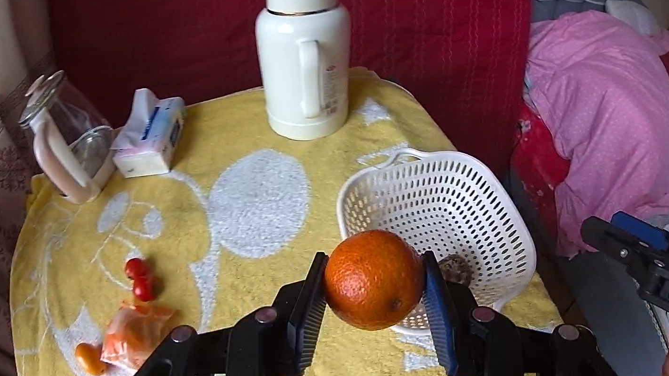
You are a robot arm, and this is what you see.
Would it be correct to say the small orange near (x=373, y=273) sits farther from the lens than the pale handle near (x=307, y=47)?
no
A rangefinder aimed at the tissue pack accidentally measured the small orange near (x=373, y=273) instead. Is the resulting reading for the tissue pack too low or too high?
too low
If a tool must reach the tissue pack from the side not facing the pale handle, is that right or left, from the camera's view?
left
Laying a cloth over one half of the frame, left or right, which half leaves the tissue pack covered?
left
